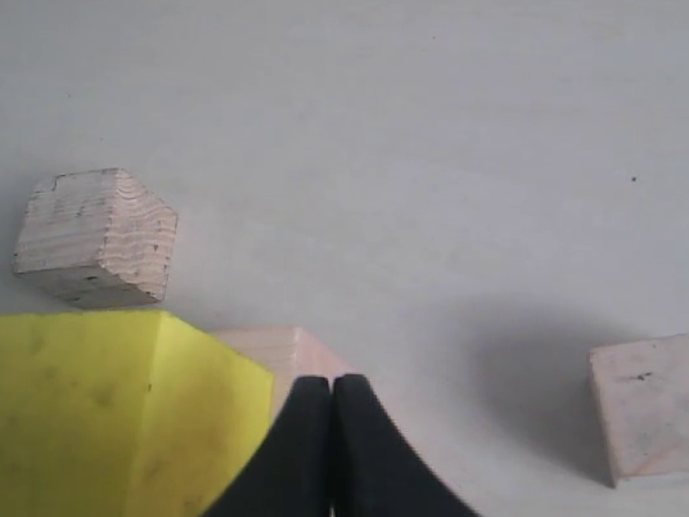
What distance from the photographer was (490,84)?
0.980 ft

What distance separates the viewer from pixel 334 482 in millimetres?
103

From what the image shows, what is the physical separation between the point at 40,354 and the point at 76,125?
0.284 m

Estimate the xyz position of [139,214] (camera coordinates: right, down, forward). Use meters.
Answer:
(-0.098, -0.021, 0.301)

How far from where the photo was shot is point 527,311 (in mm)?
252

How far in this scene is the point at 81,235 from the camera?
28.1 cm

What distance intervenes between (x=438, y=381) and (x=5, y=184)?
0.299 m

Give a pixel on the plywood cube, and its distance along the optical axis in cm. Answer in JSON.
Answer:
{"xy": [100, 235], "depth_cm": 27.8}

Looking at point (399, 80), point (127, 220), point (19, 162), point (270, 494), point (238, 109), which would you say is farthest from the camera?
point (19, 162)

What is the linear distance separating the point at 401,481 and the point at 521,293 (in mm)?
186

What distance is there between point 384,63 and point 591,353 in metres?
0.187

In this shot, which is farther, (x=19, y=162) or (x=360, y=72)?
(x=19, y=162)

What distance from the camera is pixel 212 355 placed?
158 mm

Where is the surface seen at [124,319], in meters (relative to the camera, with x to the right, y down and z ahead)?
(-0.049, 0.014, 0.140)

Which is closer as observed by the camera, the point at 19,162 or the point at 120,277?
the point at 120,277

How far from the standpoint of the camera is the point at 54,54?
1.404 feet

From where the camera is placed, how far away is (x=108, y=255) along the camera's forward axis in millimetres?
277

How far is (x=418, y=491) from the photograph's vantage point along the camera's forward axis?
0.078m
